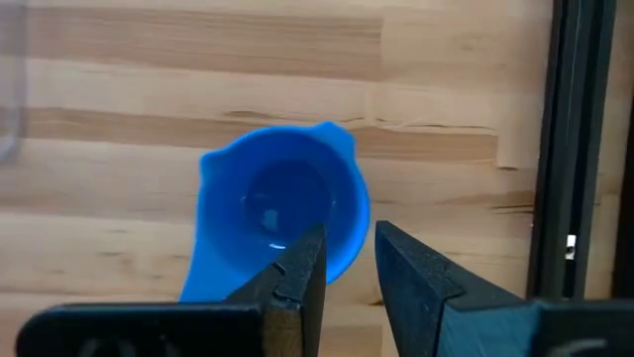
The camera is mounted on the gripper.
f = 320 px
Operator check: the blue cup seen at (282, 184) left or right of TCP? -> left
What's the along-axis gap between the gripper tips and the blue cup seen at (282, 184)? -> 6.8 centimeters
